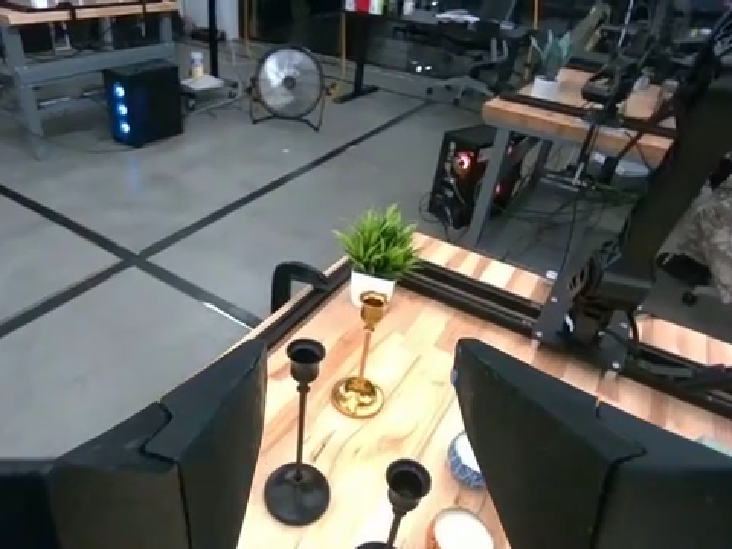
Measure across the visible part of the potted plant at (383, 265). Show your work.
Physical size: about 14.2 cm
Edge pixels: (371, 209), (391, 297)
Apparent size = sqrt((391 - 371)^2 + (297 - 209)^2) = 90 px
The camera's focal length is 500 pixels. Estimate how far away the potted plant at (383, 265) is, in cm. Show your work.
Distance from the camera = focal length * physical size / apparent size = 500 * 14.2 / 90 = 78.9 cm
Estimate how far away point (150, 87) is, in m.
3.689
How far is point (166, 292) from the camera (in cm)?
229.4
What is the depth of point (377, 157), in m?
3.965
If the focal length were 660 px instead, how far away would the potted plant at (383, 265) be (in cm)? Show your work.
Distance from the camera = focal length * physical size / apparent size = 660 * 14.2 / 90 = 104.1 cm
